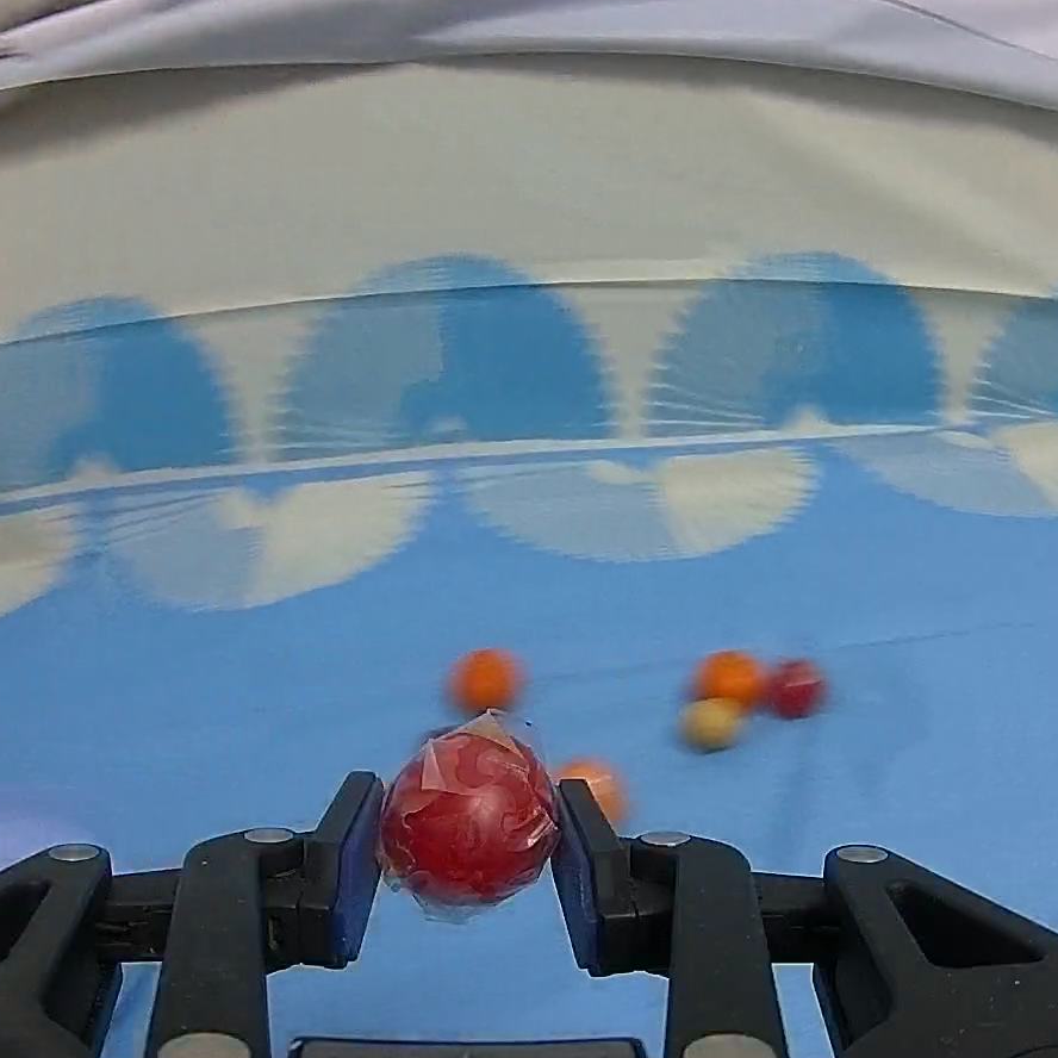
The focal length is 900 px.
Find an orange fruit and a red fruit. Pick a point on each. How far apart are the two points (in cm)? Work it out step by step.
Orange fruit: pixel (486, 680), depth: about 48.0 cm
Red fruit: pixel (466, 831), depth: about 12.4 cm
Difference across the image: about 1.8 cm
Depth difference = 48.0 - 12.4 = 35.6 cm
Total distance = sqrt(difference across the image^2 + depth difference^2) = sqrt(1.8^2 + 35.6^2) = 35.6 cm
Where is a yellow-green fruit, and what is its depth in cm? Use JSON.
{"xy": [711, 723], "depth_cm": 43.1}
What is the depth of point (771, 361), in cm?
68.4
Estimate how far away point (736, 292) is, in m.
0.665
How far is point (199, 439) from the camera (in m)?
0.710
